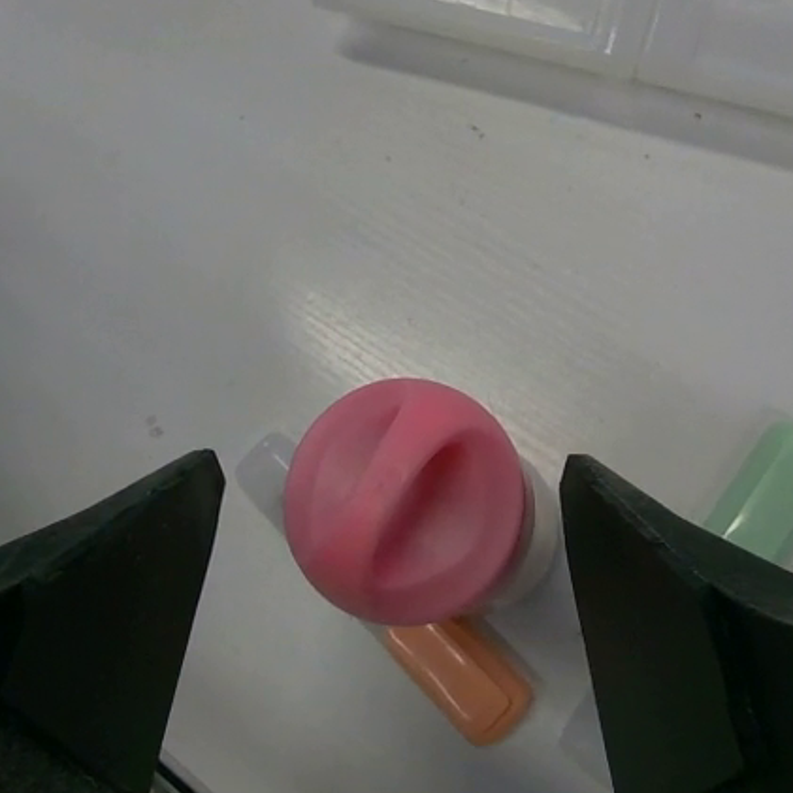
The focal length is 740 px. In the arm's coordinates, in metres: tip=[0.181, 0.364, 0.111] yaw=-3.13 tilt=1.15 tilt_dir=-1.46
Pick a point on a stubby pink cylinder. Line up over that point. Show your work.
Stubby pink cylinder: at (409, 498)
Going straight down, the gripper lands at: (387, 473)
Gap right in the picture: about 0.012 m
Gap up in the picture: about -0.008 m
Picture right, in the arm's axes = (cos(yaw), sin(yaw)) = (cos(-3.13), sin(-3.13)) = (-1.000, -0.012)
Picture up, in the arm's axes = (-sin(yaw), cos(yaw)) = (0.012, -1.000)
Move = gap right * picture right + gap up * picture up = 0.012 * (-1.000, -0.012) + (-0.008) * (0.012, -1.000) = (-0.012, 0.008) m
Goal = tip + move = (0.181, 0.364) + (-0.012, 0.008) = (0.169, 0.372) m
Distance to move = sqrt((-0.012)^2 + 0.008^2) = 0.014 m
Lined up already (within 0.02 m)? 0.014 < 0.02, so yes
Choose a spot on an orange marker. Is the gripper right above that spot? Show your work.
Orange marker: at (460, 677)
Going straight down, the gripper lands at: (387, 473)
Gap right in the picture: about -0.001 m
Gap up in the picture: about -0.048 m
Picture right, in the arm's axes = (cos(yaw), sin(yaw)) = (cos(-3.13), sin(-3.13)) = (-1.000, -0.012)
Picture up, in the arm's axes = (-sin(yaw), cos(yaw)) = (0.012, -1.000)
Move = gap right * picture right + gap up * picture up = -0.001 * (-1.000, -0.012) + (-0.048) * (0.012, -1.000) = (0.000, 0.048) m
Goal = tip + move = (0.181, 0.364) + (0.000, 0.048) = (0.181, 0.412) m
Distance to move = sqrt(0.000^2 + 0.048^2) = 0.048 m
Lined up (within 0.02 m)? 0.048 >= 0.02, so no
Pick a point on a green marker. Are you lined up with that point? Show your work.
Green marker: at (776, 488)
Going straight down, the gripper lands at: (387, 473)
Gap right in the picture: about 0.094 m
Gap up in the picture: about 0.006 m, ignoring height (the point only appears below the landing spot because of the viewpoint)
Picture right, in the arm's axes = (cos(yaw), sin(yaw)) = (cos(-3.13), sin(-3.13)) = (-1.000, -0.012)
Picture up, in the arm's axes = (-sin(yaw), cos(yaw)) = (0.012, -1.000)
Move = gap right * picture right + gap up * picture up = 0.094 * (-1.000, -0.012) + 0.006 * (0.012, -1.000) = (-0.094, -0.007) m
Goal = tip + move = (0.181, 0.364) + (-0.094, -0.007) = (0.087, 0.357) m
Distance to move = sqrt((-0.094)^2 + (-0.007)^2) = 0.094 m
Lined up (within 0.02 m)? 0.094 >= 0.02, so no
